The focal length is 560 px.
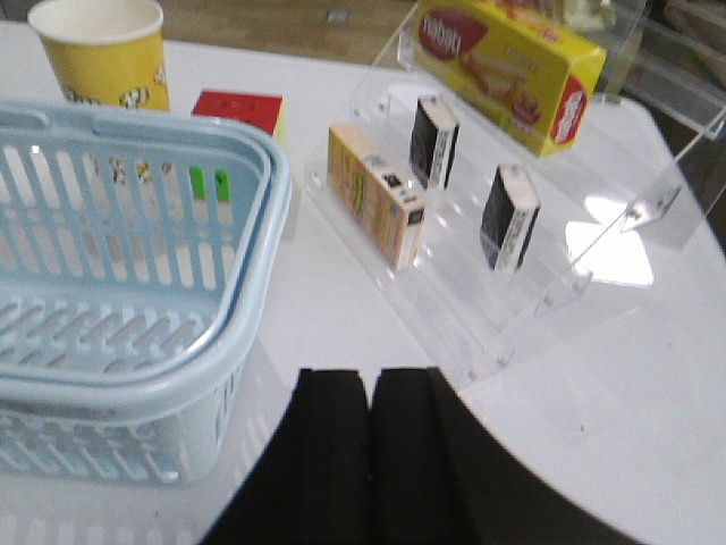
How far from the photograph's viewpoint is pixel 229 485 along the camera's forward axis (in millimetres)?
398

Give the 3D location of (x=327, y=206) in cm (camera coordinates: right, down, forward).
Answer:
(-3.6, -5.9, 62.0)

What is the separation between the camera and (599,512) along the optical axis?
0.409 metres

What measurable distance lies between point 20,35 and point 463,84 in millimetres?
709

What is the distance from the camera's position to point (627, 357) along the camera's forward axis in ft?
1.675

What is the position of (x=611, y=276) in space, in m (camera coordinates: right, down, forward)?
(0.261, 0.018, 0.581)

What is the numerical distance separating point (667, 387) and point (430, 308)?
214 mm

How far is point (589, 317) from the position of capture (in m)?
0.541

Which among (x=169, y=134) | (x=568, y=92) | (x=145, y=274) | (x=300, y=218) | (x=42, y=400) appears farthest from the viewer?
(x=300, y=218)

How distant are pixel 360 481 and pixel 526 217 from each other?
36.6 cm

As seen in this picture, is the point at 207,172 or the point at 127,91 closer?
the point at 207,172

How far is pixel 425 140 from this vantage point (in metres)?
0.509

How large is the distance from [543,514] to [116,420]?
21.7cm

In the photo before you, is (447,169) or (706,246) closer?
(447,169)

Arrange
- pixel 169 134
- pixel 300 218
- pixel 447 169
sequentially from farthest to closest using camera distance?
pixel 300 218, pixel 447 169, pixel 169 134

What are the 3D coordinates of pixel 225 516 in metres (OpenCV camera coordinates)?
(-0.018, 0.034, 0.074)

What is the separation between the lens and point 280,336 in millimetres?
493

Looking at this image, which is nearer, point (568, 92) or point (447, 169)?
point (568, 92)

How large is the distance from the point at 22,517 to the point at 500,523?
1.350 feet

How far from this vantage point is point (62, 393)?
235mm

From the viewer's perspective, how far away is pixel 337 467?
0.275 feet

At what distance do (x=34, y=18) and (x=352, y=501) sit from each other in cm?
58.1

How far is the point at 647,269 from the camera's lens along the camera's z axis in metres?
0.594
